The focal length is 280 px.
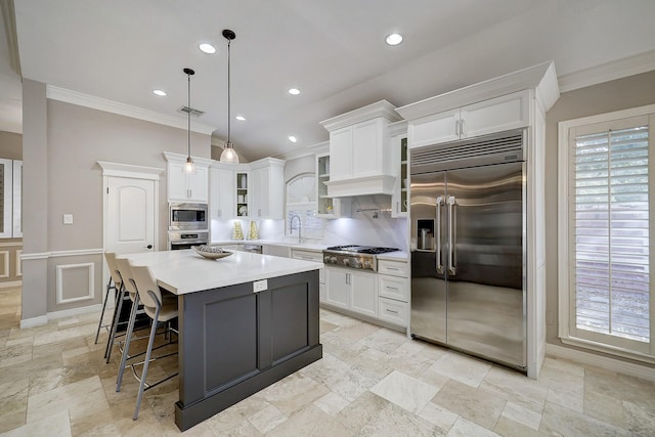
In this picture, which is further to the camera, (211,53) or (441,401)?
(211,53)

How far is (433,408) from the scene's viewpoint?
203cm

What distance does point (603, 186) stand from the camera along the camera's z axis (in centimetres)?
254

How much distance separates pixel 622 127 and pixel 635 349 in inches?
75.1

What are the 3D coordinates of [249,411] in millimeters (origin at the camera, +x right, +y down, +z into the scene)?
(-551, 1362, 1999)

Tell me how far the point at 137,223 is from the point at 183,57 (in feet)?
8.88

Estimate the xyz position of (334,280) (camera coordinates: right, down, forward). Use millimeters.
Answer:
(96, 898, 4082)

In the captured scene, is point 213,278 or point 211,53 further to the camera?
point 211,53

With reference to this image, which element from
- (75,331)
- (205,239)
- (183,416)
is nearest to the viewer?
(183,416)

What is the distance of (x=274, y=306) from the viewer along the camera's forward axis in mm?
2365

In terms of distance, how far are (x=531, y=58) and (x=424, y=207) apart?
66.2 inches

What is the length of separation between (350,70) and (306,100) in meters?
1.01

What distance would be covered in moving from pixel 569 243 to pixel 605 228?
285 millimetres

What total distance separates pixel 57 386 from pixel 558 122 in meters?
5.02

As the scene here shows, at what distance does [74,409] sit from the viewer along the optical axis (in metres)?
2.00

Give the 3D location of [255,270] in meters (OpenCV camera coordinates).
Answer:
(-0.59, 0.42, 2.31)

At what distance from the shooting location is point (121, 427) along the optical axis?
1.84 meters

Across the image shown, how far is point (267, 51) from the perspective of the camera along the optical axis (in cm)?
298

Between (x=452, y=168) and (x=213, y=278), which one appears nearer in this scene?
(x=213, y=278)

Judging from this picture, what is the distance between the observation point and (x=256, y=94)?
400 centimetres

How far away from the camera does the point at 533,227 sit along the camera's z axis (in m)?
2.40

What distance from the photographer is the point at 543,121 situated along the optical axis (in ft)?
9.14

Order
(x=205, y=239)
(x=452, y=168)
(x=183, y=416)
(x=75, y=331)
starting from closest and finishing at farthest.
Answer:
1. (x=183, y=416)
2. (x=452, y=168)
3. (x=75, y=331)
4. (x=205, y=239)
